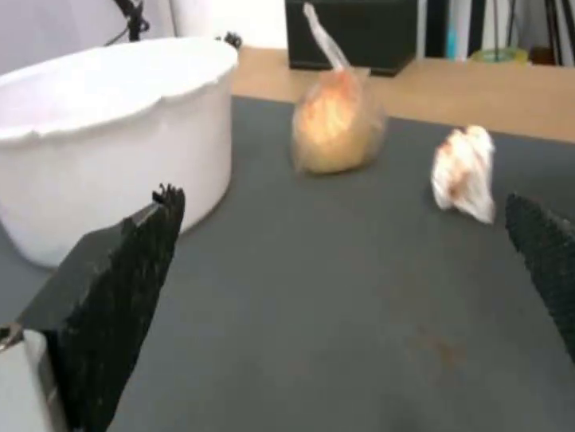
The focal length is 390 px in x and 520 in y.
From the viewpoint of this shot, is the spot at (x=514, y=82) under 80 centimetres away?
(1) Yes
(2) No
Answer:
1
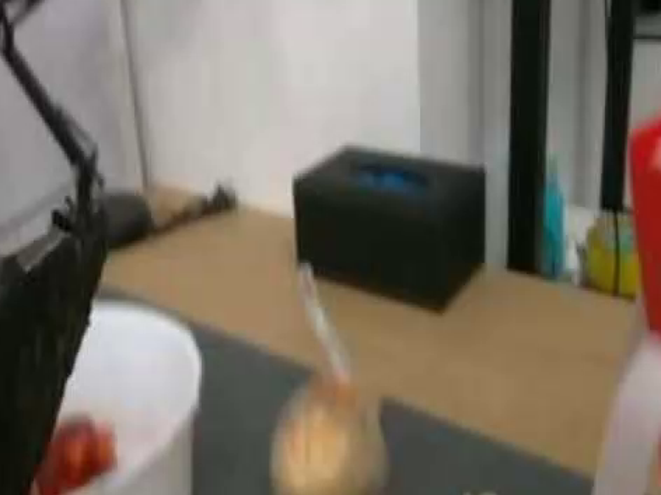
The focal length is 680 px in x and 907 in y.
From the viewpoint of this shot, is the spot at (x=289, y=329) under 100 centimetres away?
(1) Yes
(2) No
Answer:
1
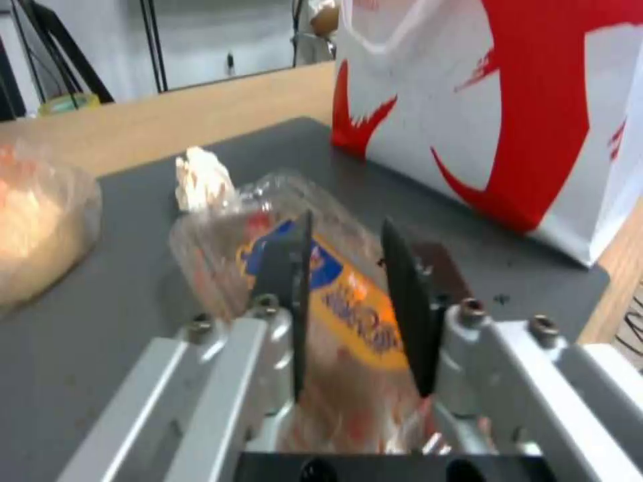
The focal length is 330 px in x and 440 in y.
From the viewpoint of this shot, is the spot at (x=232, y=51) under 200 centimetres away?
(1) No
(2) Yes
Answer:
1
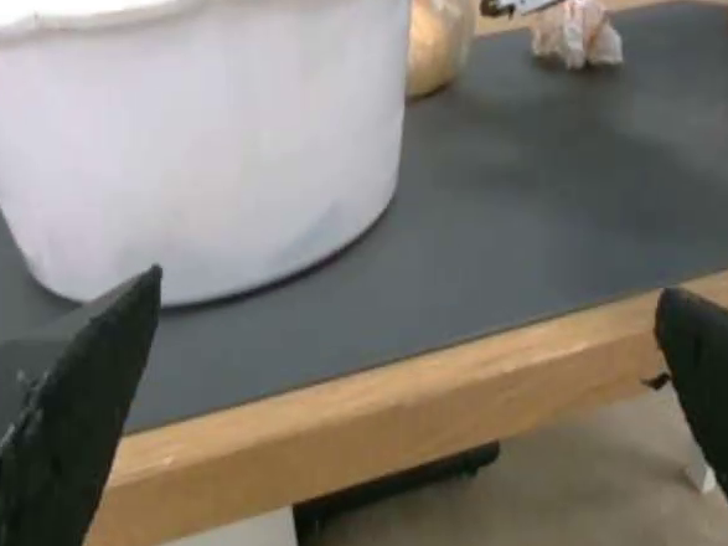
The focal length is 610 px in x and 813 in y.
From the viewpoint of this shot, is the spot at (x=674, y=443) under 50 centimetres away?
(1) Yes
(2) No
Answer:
2
